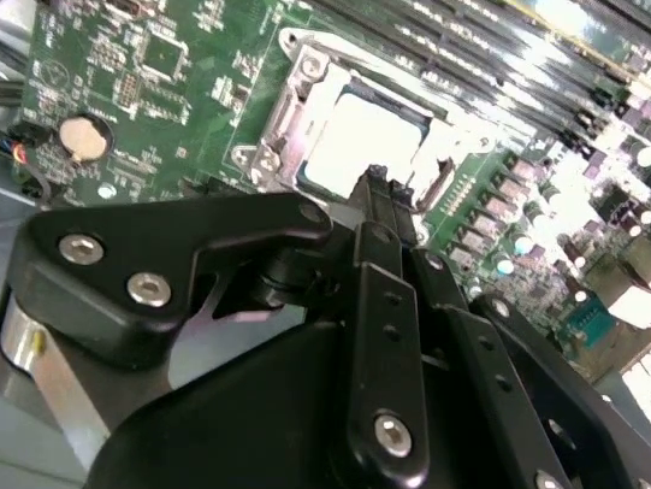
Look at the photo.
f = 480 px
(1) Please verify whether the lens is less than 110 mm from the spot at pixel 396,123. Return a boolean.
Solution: False
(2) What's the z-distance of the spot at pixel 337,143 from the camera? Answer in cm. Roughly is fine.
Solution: The camera sees the spot at pixel 337,143 at a depth of 21 cm.
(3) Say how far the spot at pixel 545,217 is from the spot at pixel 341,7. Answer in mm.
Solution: The segment joining the spot at pixel 545,217 and the spot at pixel 341,7 has a length of 131 mm.
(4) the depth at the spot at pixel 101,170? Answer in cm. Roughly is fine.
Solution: From where the picture was taken, the spot at pixel 101,170 is about 23 cm away.
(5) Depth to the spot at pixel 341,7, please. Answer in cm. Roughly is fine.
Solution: The spot at pixel 341,7 lies at roughly 18 cm from the camera.
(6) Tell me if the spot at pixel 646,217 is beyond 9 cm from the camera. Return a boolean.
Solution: True
